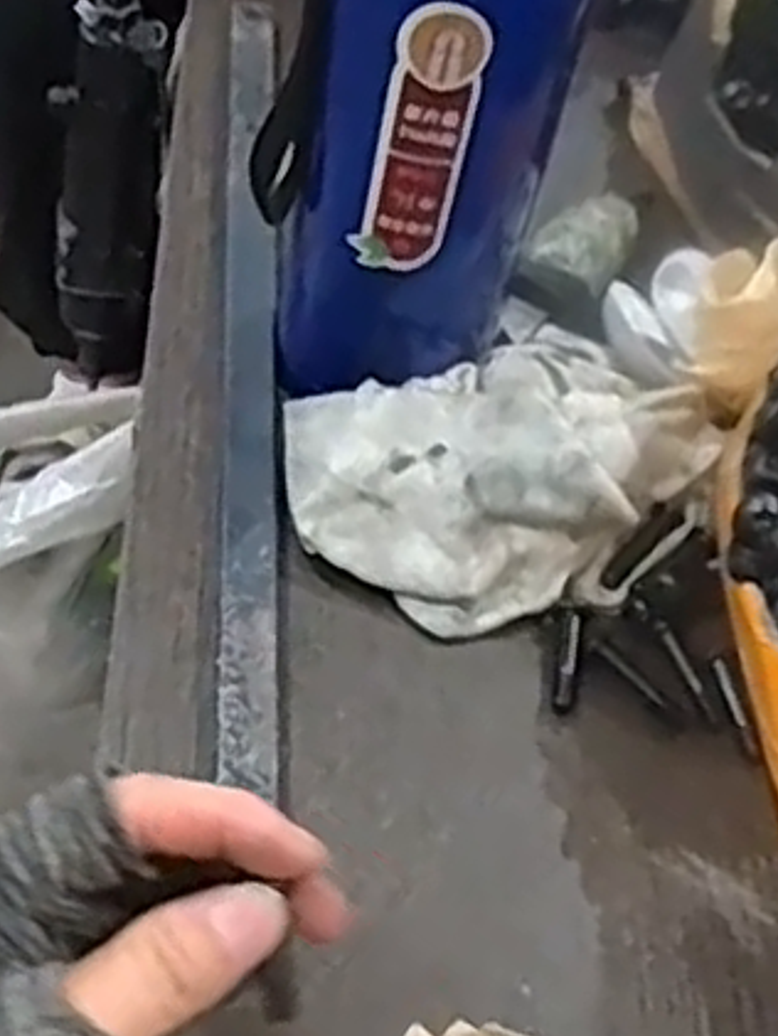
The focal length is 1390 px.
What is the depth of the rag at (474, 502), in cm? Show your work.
Edges: (302, 548), (713, 424)
True size: about 14.6 cm
Apparent size = sqrt((713 - 302)^2 + (548 - 424)^2) = 429 px
Distance from the camera = focal length * true size / apparent size = 1390 * 14.6 / 429 = 47.3 cm
